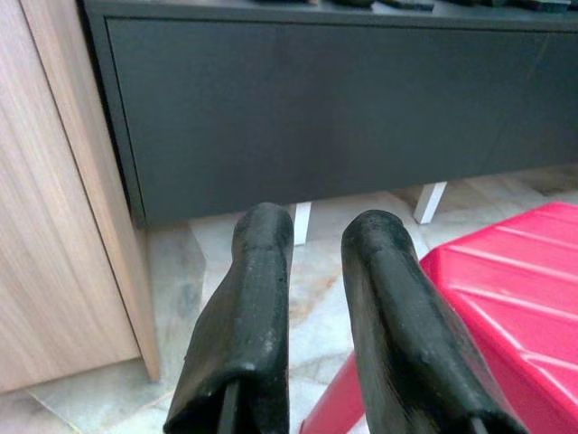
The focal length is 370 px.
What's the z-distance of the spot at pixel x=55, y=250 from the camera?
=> 40 cm.
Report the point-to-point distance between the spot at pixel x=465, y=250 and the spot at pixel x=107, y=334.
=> 48 cm.
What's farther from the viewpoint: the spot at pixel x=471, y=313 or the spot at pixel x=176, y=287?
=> The spot at pixel x=176, y=287.
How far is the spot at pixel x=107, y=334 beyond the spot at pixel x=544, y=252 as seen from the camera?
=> 18 cm.
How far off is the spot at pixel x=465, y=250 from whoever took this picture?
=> 33 cm.
